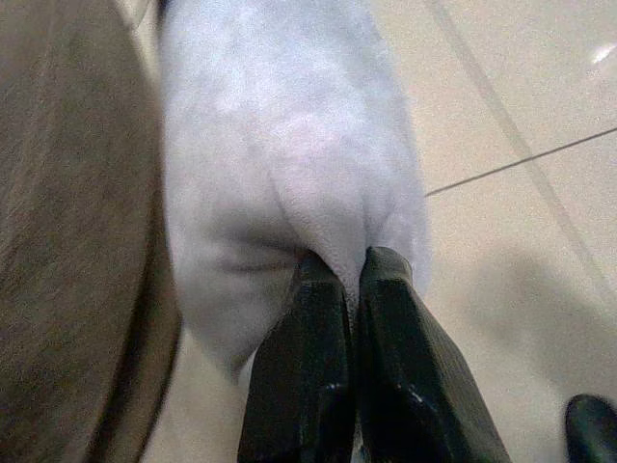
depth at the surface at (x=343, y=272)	7.6 centimeters
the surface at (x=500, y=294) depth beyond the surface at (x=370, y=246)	41.3 centimeters
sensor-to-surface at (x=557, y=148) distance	54.8 centimeters
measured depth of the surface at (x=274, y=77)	11.0 centimeters
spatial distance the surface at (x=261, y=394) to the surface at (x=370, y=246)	4.0 centimeters
